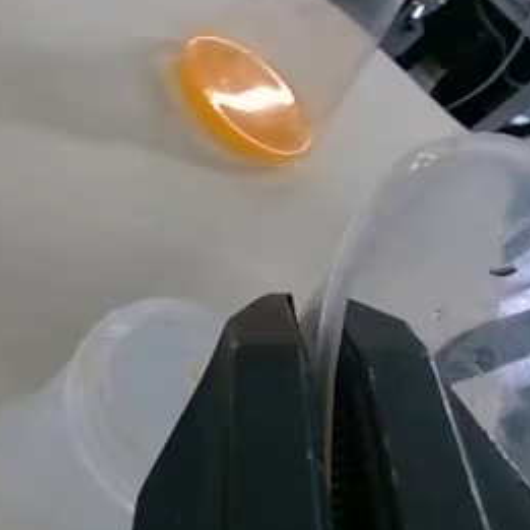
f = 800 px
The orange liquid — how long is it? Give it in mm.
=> 92 millimetres
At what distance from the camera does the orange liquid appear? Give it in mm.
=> 457 millimetres
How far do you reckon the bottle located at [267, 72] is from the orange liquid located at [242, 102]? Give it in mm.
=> 31 millimetres
